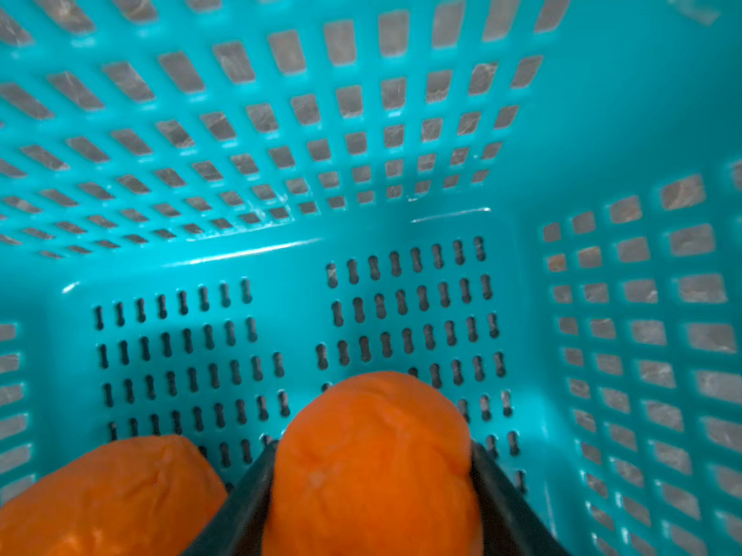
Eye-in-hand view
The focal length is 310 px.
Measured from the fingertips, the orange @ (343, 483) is 3.0 cm away.
